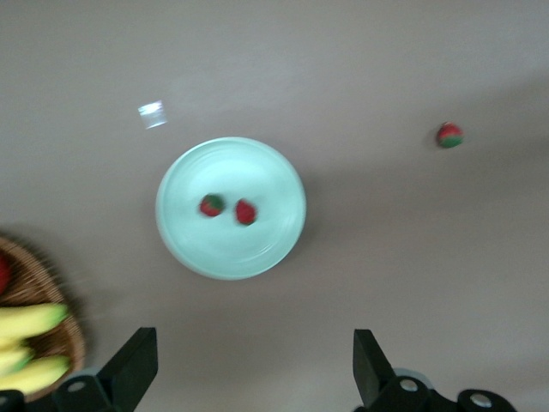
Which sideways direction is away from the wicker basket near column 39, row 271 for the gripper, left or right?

right

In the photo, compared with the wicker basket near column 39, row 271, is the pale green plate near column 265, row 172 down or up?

up

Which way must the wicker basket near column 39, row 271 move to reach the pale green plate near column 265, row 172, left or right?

right

